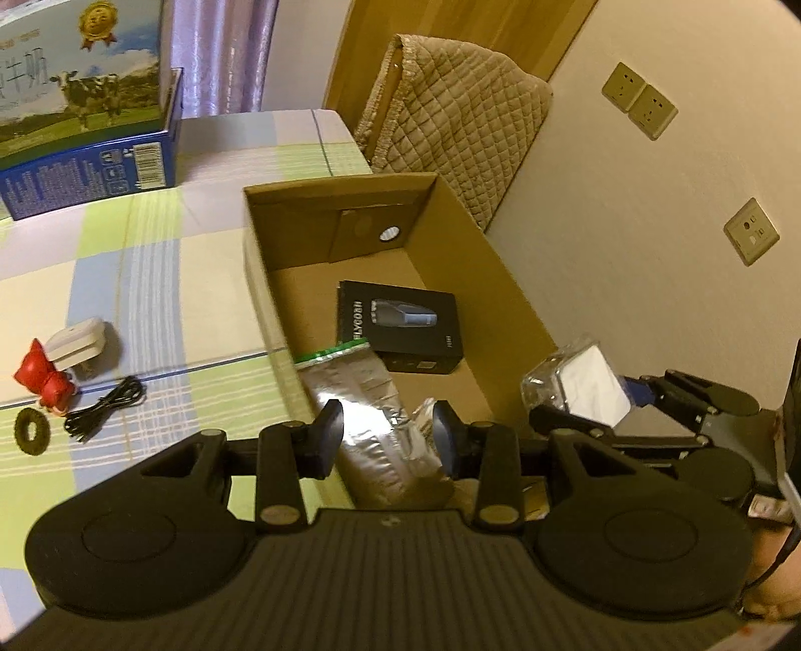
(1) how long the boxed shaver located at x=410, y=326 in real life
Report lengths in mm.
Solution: Roughly 124 millimeters.
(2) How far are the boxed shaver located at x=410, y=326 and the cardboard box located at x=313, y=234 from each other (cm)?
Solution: Roughly 13.9 centimeters.
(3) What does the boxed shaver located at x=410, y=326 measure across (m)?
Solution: Roughly 0.086 meters.
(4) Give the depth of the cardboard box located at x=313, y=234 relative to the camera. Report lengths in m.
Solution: Roughly 0.377 meters.
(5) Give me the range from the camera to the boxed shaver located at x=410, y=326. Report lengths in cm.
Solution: Roughly 36.4 centimeters.
